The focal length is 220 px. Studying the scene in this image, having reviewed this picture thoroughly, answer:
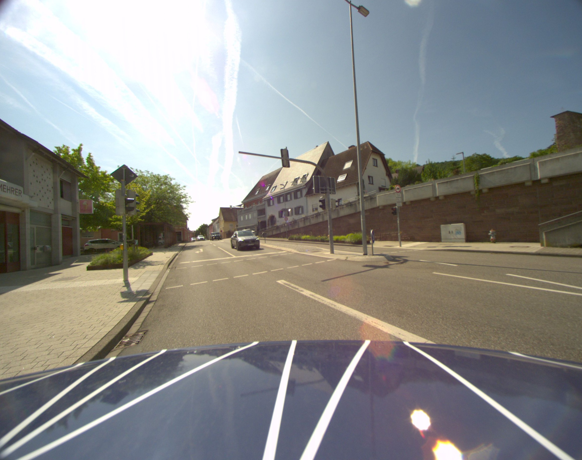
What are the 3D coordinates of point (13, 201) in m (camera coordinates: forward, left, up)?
(8.10, 10.08, 1.02)

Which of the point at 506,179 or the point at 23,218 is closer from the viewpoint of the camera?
the point at 23,218

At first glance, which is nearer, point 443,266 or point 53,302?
point 53,302

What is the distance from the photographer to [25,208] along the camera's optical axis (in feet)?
31.8

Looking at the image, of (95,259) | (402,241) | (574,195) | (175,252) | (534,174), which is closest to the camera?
(574,195)

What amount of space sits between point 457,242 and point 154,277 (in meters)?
18.5

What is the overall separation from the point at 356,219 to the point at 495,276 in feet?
56.7

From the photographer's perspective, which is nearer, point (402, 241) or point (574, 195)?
point (574, 195)

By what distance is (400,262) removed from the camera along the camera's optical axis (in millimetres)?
9018

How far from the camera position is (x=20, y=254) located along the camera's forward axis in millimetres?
9532

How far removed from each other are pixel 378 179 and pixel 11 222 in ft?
108

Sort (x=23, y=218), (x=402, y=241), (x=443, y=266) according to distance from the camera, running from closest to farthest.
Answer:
(x=443, y=266) < (x=23, y=218) < (x=402, y=241)

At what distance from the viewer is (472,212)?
48.4 feet

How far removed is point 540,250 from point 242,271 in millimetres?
13993

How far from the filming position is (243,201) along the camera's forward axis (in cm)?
5768

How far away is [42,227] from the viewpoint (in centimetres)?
1088

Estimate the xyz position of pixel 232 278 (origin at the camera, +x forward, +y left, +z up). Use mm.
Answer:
(7989, 2136, -1782)

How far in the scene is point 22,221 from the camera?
9.61 m

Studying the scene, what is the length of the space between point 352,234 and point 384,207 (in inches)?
196

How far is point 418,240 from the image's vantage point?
1775 centimetres

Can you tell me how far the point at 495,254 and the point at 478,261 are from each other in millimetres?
2759

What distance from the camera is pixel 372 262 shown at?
8807 mm

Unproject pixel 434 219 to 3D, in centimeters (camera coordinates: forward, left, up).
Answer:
(1671, -1123, 82)
